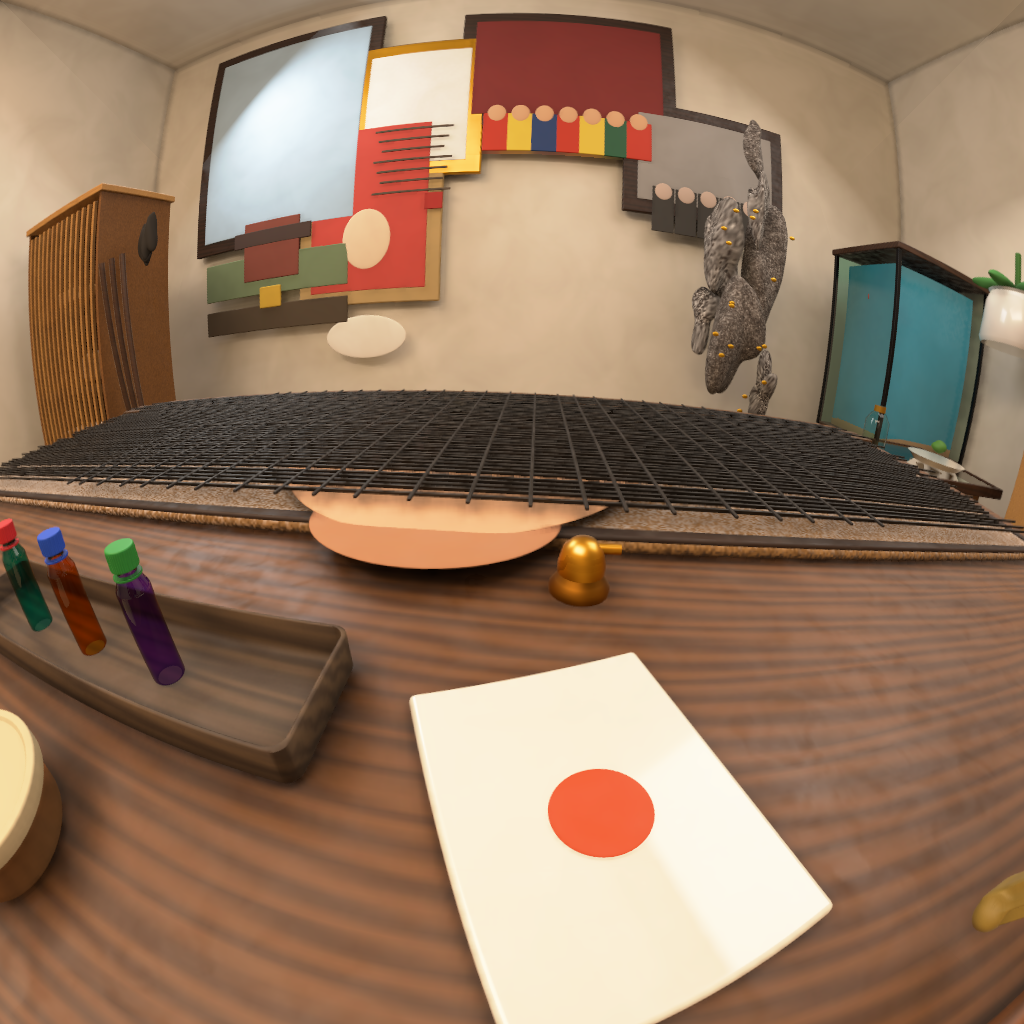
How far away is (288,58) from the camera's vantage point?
1.405 metres

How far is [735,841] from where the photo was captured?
13.3 centimetres

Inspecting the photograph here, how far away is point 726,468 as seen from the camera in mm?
483

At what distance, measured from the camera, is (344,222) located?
185.4 centimetres

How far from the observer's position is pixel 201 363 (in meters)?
2.238

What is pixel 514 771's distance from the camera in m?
0.173

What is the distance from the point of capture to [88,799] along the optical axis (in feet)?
0.383

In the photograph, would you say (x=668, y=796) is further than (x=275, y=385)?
No

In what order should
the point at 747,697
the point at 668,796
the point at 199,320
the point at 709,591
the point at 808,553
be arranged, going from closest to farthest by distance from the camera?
the point at 668,796, the point at 747,697, the point at 709,591, the point at 808,553, the point at 199,320

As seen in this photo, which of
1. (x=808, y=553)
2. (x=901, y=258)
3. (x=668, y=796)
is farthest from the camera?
(x=901, y=258)

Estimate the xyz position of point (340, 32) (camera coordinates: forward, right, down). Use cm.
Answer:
(135.2, -93.4, -261.2)

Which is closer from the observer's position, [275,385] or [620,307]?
[620,307]

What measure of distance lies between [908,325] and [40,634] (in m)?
2.513

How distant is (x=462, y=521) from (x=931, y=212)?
10.016ft

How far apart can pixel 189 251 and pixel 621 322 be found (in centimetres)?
257.5

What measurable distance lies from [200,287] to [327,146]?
1.123m

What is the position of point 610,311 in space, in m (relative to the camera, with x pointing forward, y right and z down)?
(2.060, 0.485, -0.986)

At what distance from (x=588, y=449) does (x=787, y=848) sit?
0.459 metres

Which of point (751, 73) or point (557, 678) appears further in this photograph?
point (751, 73)

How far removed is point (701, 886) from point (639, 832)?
1.36 inches

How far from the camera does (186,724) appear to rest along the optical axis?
5.89 inches

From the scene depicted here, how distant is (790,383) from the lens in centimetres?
211.8

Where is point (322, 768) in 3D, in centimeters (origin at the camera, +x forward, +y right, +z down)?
(17.2, -8.6, 11.7)
